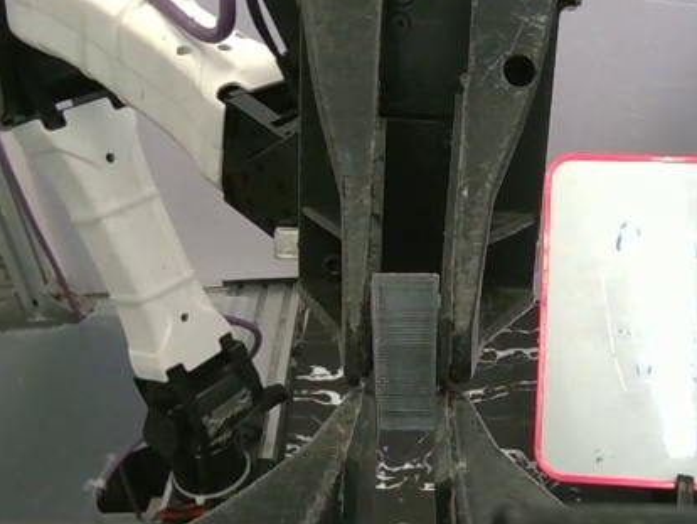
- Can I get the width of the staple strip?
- 12 mm
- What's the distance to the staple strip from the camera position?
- 139 mm
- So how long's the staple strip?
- 31 mm
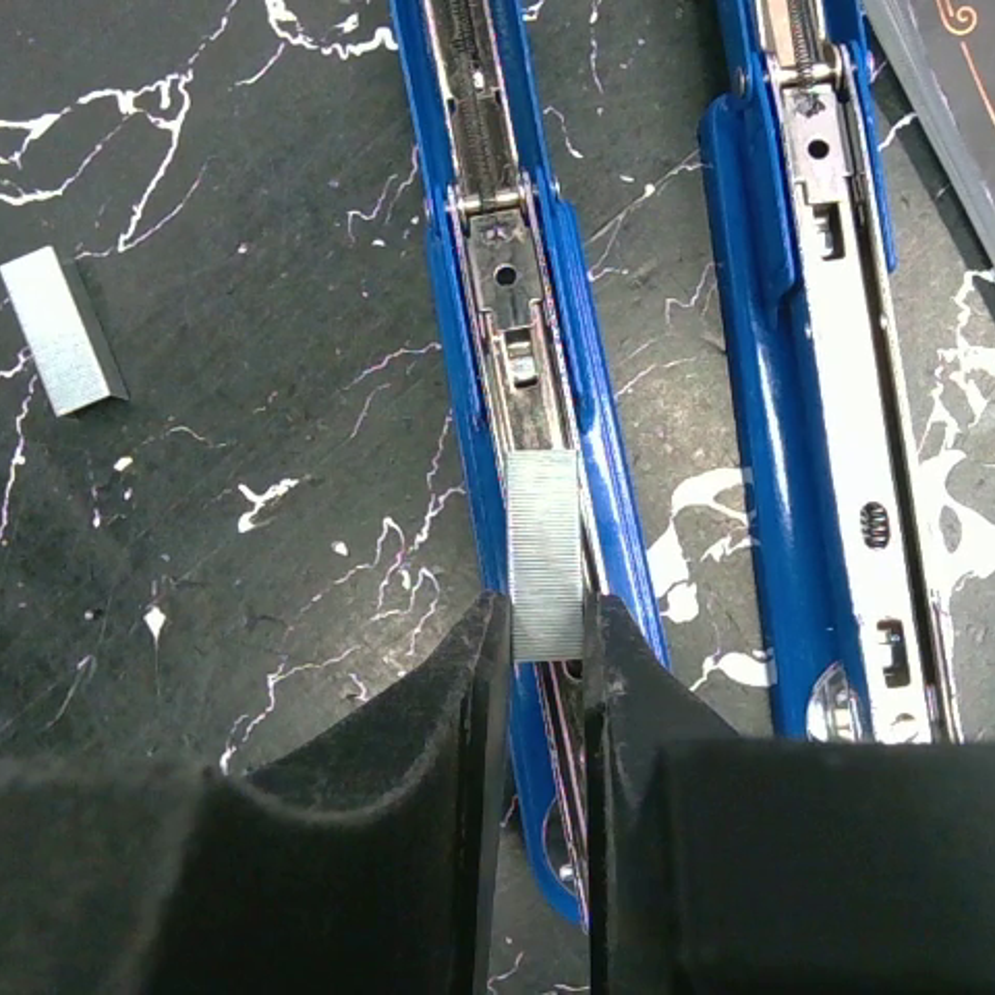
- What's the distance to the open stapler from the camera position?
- 166 mm
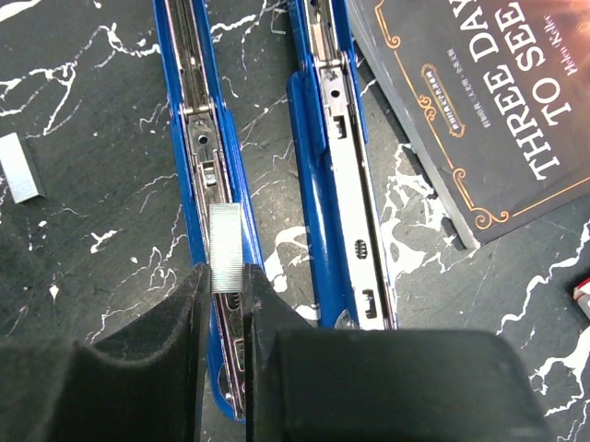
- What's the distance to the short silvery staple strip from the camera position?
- 153 mm
